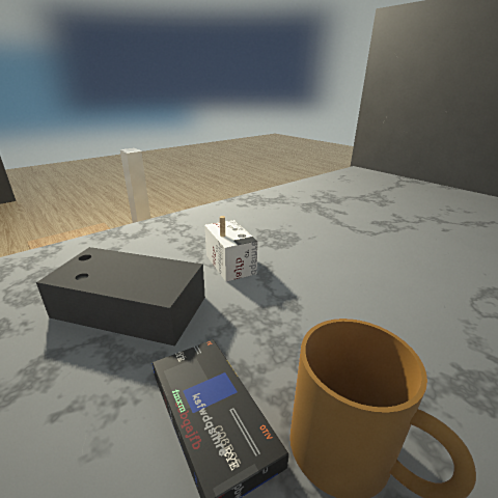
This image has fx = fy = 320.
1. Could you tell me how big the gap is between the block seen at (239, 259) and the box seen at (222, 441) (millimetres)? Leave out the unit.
132
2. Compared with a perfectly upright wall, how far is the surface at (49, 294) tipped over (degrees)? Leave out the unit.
0
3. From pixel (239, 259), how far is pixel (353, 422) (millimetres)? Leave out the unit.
281
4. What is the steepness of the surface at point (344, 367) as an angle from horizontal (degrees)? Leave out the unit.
90
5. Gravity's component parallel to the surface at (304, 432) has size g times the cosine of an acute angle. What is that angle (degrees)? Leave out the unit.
0
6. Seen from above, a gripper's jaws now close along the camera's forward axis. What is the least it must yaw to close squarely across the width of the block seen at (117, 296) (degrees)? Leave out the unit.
14
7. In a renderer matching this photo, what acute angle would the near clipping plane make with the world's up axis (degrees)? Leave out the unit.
28
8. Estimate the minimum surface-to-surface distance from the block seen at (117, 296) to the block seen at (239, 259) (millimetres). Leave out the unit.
45
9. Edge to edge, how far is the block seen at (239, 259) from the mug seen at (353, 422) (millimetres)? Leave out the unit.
208
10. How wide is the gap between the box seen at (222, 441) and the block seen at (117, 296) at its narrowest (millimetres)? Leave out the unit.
29
